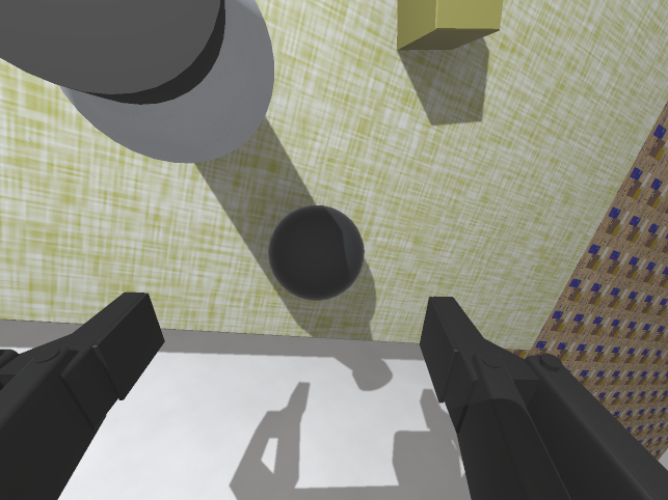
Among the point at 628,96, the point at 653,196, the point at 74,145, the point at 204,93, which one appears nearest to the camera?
the point at 204,93

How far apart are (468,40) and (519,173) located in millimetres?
137

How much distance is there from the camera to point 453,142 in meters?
0.245

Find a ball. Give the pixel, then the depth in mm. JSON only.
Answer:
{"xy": [316, 252], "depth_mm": 172}

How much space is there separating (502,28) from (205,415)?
1.285 feet

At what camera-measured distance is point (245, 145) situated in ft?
0.654

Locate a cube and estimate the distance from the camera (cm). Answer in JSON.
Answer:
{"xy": [447, 8], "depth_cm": 16.4}

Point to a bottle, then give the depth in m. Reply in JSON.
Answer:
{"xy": [136, 52], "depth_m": 0.036}

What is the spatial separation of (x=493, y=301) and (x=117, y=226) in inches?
14.13

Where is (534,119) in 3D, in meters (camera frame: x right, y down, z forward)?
(0.181, -0.117, 0.261)

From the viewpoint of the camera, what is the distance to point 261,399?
0.279m

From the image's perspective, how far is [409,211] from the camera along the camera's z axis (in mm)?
255

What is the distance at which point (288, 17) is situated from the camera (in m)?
0.182

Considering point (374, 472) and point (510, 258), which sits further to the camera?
point (510, 258)

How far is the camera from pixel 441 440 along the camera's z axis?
292mm

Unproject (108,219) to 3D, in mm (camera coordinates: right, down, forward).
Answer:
(-145, -20, 191)

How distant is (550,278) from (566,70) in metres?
0.220

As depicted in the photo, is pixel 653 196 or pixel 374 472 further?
pixel 653 196

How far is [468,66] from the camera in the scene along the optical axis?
0.742 ft

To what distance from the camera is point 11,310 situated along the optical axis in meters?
0.193
